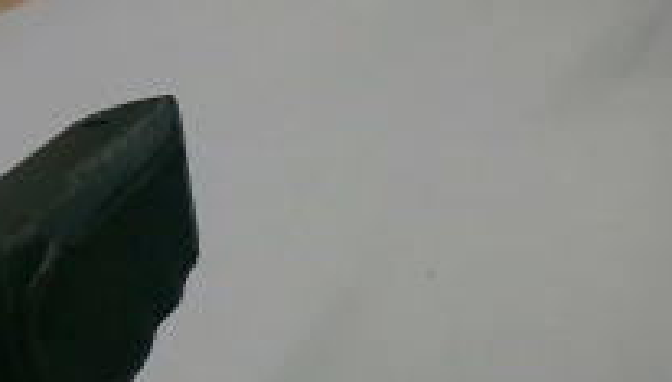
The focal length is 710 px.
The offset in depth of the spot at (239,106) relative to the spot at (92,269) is 23.4 centimetres.
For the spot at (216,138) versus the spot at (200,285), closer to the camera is the spot at (200,285).
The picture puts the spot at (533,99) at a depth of 27.7 centimetres.
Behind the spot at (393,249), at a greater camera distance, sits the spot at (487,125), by 4.0 centimetres.
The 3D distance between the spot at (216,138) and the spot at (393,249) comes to 10.3 centimetres.
